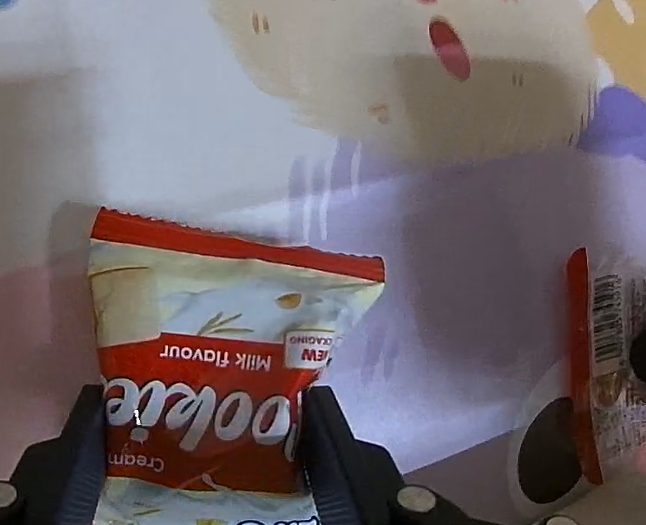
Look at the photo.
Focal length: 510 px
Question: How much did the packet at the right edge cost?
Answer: Can't tell from the photo.

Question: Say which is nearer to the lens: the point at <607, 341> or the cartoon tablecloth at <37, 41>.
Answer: cartoon tablecloth

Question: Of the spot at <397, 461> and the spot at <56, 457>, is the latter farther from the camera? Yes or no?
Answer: no

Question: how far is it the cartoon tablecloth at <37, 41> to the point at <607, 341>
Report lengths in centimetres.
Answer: 22

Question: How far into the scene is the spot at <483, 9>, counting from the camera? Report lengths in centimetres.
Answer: 18

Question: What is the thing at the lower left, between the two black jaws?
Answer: It is a red and cream snack packet labelled as milk flavour.

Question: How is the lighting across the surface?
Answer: Uneven, with soft shadows and brighter patches.

